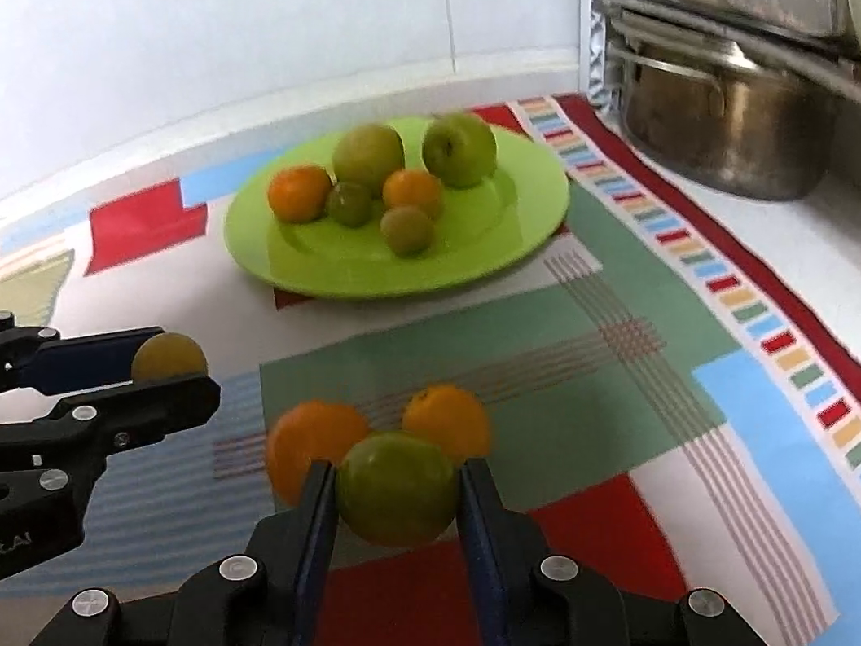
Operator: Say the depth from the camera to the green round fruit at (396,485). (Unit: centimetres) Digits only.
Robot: 10.6
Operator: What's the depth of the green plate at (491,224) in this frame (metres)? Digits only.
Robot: 0.285
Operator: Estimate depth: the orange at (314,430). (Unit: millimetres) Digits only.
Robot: 165
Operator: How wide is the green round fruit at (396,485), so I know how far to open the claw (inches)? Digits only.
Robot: 1.1
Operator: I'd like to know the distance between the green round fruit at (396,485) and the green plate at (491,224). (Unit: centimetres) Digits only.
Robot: 21.2
